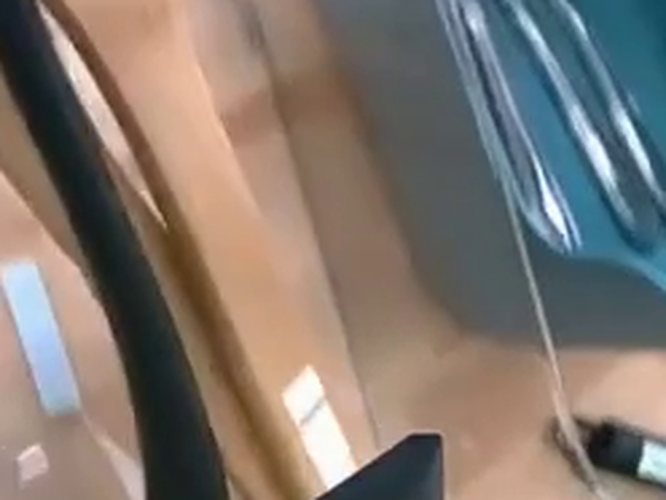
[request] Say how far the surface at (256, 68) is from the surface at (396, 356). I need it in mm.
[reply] roughly 102 mm
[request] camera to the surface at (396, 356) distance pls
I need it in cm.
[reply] roughly 29.5 cm
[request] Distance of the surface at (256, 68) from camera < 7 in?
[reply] no
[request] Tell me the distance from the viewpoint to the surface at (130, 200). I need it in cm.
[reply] roughly 18.7 cm
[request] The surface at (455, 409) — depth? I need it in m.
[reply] roughly 0.300 m
